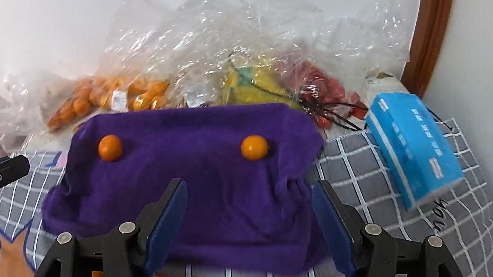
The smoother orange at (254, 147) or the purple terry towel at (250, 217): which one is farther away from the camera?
smoother orange

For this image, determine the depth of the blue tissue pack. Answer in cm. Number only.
20.2

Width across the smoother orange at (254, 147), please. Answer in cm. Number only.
3.5

